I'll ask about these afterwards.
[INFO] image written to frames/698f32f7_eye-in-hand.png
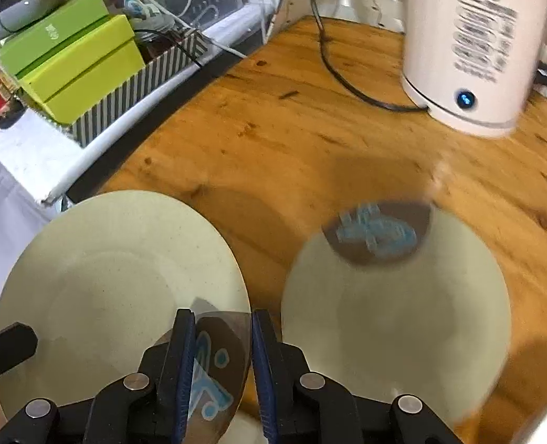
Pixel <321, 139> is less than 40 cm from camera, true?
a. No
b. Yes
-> b
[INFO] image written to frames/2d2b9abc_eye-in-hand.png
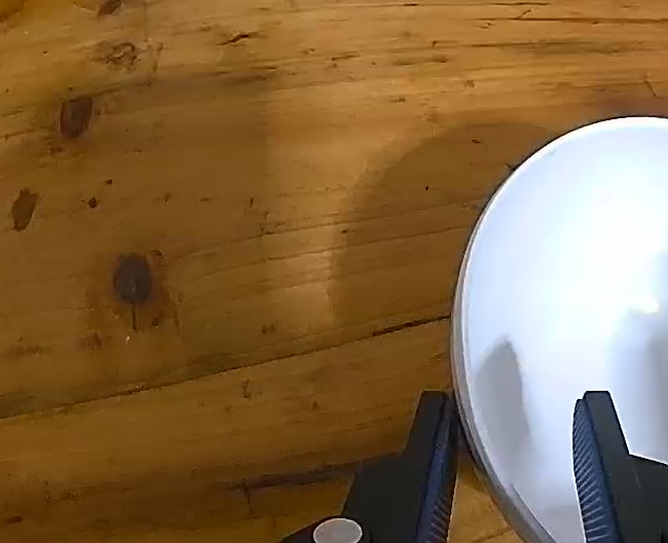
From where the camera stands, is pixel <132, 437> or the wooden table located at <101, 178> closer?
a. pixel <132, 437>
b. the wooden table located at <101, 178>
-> a
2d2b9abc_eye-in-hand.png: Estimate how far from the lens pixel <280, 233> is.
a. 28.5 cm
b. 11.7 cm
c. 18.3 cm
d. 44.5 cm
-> c
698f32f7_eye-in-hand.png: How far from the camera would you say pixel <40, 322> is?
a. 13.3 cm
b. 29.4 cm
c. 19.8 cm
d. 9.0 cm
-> a
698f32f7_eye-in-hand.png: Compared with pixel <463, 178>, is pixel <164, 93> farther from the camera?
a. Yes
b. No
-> a
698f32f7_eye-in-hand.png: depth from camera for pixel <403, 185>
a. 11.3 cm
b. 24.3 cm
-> b
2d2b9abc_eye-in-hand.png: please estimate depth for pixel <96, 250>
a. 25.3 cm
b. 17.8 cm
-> b
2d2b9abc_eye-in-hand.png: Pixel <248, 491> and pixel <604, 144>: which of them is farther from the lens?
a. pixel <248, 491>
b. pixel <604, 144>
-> a
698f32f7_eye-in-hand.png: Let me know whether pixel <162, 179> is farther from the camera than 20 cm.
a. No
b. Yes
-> b
